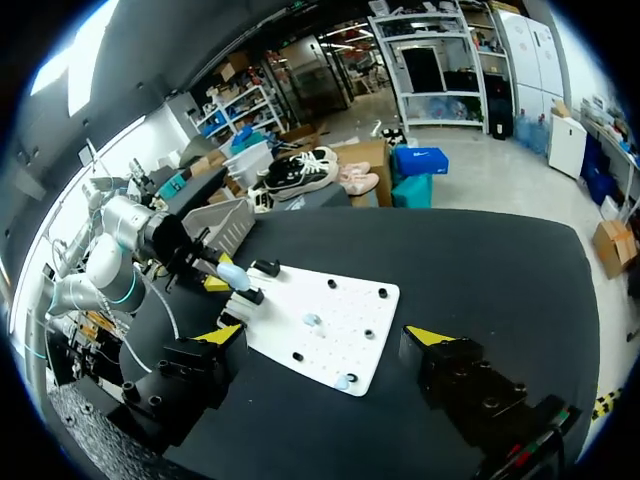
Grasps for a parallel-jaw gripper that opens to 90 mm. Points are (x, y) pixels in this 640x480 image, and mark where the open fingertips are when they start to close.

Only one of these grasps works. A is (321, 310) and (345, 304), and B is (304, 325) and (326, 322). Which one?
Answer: B

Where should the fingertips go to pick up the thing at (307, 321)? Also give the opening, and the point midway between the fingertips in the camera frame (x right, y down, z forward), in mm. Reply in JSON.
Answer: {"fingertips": [[303, 325], [327, 322]], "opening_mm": 35, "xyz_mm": [-12, 102, 279]}

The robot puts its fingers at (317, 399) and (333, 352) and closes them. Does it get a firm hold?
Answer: No

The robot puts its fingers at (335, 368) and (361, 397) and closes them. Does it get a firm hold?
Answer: Yes

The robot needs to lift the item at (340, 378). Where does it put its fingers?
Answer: [[337, 372], [360, 391]]

